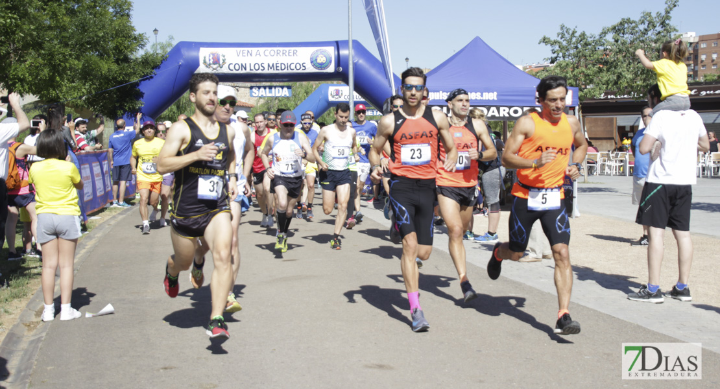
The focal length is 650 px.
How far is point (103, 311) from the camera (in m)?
6.02
